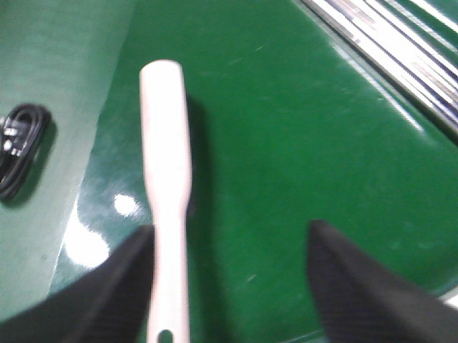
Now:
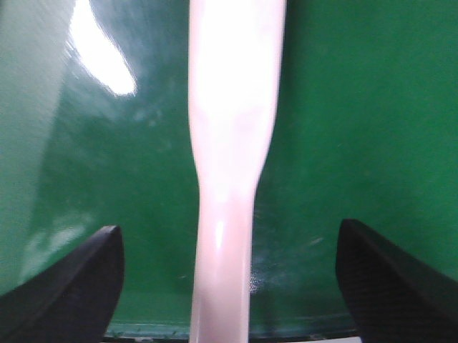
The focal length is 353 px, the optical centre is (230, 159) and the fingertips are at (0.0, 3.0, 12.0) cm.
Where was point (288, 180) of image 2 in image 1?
[222, 235]
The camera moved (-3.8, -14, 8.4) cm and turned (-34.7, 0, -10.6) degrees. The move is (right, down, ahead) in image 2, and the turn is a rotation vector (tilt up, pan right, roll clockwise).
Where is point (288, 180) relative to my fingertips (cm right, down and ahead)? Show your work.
Same point in image 1: (222, 235)
Lens distortion: small
Corrected for the turn = (222, 235) rotated by (34.7, 0, 10.6) degrees = (228, 11)
Parallax in y = 11 - 180 = -169 px
Pixels from centre = 11 - 159 = -148 px
Depth = (focal length * move down - pixels from centre * move ahead) / parallax = (353 * (-14) - (-148) * 8.4) / (-169) = (-4942 - (-1243.2)) / (-169) = -3698.8 / (-169) = 21.9 cm
Right of the camera = (x - centre x) * depth / focal length = (288 - 230) * 21.9 / 353 = 3.6 cm
Down from the camera = (y - centre y) * depth / focal length = (180 - 159) * 21.9 / 353 = 1.3 cm
From the fingertips = (right, down, depth) - fingertips = (3.6, 1.3, 21.9) - (0.0, 3.0, 12.0) = (3.6, -1.7, 9.9) cm
Between the fingers? no
